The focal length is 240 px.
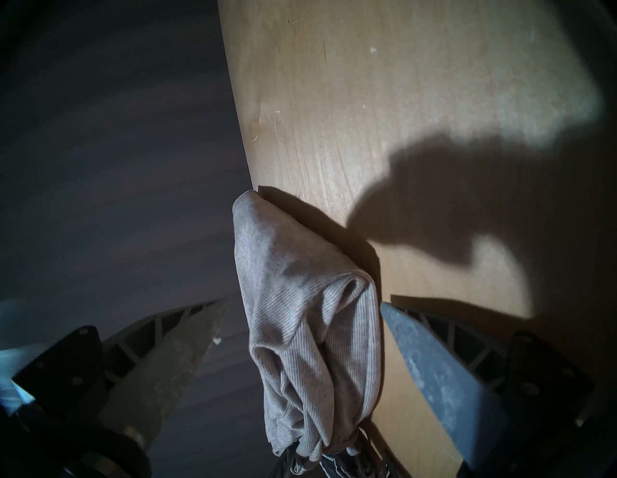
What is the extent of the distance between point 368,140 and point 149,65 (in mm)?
873

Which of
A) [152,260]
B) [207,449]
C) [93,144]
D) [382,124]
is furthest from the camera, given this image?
[207,449]

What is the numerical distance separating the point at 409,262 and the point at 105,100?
93.1 cm

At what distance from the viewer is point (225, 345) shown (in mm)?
1022

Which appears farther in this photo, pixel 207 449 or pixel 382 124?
pixel 207 449

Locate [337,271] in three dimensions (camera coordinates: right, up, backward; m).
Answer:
(0.017, -0.018, -0.122)

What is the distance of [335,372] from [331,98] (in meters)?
0.16

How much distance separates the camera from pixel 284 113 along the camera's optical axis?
179 mm

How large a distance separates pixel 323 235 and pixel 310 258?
0.157 ft

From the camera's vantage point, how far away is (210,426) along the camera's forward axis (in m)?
1.13

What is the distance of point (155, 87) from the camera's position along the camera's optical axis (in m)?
0.64

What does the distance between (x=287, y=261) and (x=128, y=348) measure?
9.0 cm

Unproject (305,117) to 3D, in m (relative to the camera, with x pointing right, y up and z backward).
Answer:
(0.000, 0.079, -0.150)

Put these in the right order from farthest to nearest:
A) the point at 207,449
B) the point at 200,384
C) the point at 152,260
1. the point at 207,449
2. the point at 200,384
3. the point at 152,260

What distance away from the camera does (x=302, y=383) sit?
131mm

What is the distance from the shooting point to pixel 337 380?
0.15m

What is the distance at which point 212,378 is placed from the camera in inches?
41.16

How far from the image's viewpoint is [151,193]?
28.93 inches

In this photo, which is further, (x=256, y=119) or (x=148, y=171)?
(x=148, y=171)

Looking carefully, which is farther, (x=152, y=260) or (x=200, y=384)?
(x=200, y=384)

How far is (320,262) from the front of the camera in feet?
0.43

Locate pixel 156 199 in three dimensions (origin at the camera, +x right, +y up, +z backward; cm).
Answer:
(-50.1, 12.9, -74.7)

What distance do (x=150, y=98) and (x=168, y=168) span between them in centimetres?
22.8
